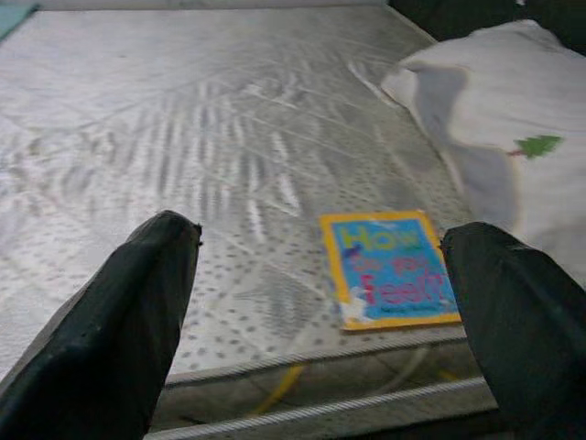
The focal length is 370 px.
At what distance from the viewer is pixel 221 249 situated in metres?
0.509

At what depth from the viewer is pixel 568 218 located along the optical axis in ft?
1.480

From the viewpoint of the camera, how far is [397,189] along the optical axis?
0.625 metres

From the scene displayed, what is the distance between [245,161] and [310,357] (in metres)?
0.372

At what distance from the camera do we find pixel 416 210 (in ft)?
1.929

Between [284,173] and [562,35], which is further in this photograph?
[562,35]

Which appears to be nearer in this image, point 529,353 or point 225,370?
point 529,353

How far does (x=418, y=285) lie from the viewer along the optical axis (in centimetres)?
47.0

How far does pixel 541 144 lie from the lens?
1.612 feet

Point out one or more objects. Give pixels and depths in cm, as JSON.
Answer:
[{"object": "book", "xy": [389, 266], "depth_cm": 49.0}]

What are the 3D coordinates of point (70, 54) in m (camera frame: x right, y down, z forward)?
(-0.599, -0.432, 0.993)

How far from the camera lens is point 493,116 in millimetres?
555

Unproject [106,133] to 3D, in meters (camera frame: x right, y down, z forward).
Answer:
(-0.362, -0.161, 0.718)

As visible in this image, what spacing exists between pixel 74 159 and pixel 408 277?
0.589m

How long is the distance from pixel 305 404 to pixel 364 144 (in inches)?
18.77

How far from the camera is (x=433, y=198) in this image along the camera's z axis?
0.613 metres

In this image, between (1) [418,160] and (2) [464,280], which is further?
(1) [418,160]

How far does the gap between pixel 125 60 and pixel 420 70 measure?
73.6cm
